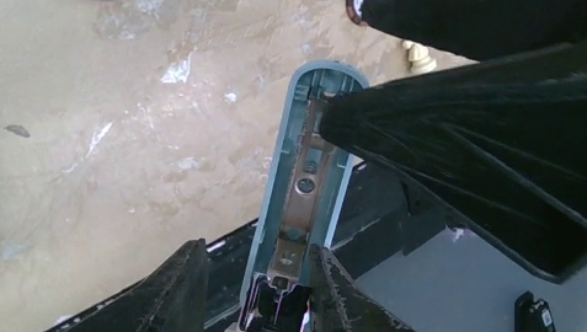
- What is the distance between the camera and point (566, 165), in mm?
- The camera is 125 mm from point (566, 165).
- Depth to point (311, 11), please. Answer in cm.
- The depth is 42.4 cm.
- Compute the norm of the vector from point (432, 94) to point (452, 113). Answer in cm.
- About 0.7 cm.
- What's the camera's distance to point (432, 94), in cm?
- Around 13.2 cm.
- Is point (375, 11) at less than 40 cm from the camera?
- yes
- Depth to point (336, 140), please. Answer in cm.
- Roughly 15.5 cm.
